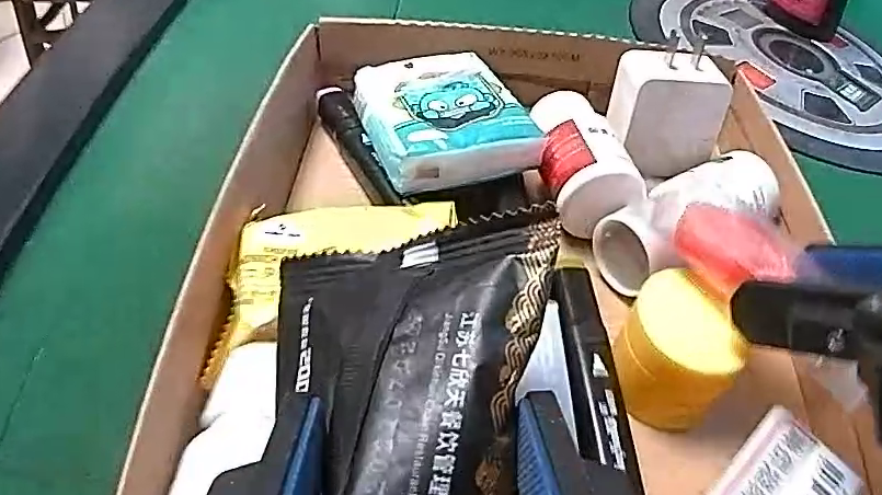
Q: If the camera were focused on the black packet located at (411, 462), would switching to the tissue pack mean focusing nearer?
A: no
Q: If the yellow jar's image x-coordinate (increasing rightward) were mistakenly reported using the black packet located at (411, 462)'s, would the value be too small or too large?
A: too small
Q: Would pushing the yellow jar to the right, as seen from the camera, move it toward the black packet located at (411, 462)?
A: no
Q: In a camera coordinate system whose z axis points into the scene, would the black packet located at (411, 462) sit at a lower z than the tissue pack?
A: yes
Q: Which is safer from a crop that removes the bottom part of the photo, the tissue pack or the yellow jar?
A: the tissue pack
